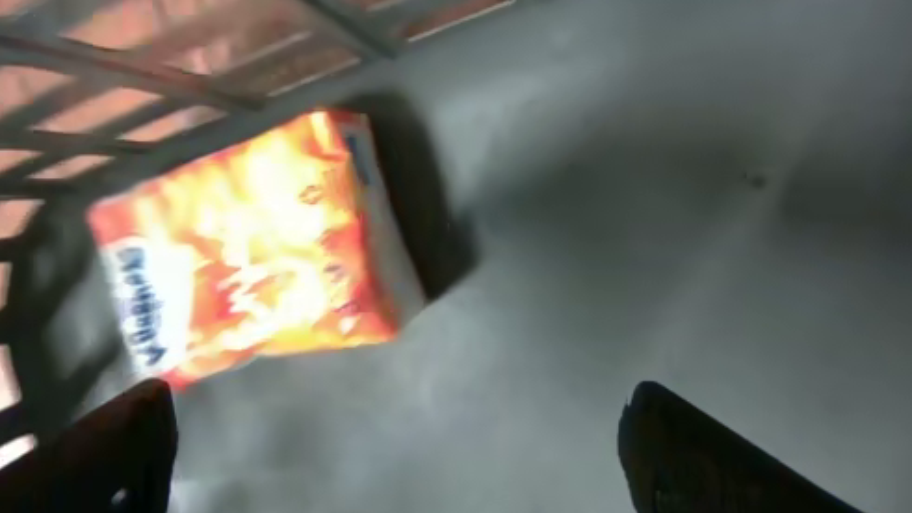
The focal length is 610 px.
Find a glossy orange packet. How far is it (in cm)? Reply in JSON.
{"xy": [251, 268], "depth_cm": 14.0}
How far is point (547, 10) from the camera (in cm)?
13.7
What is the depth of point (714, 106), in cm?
13.0
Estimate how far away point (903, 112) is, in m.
0.12
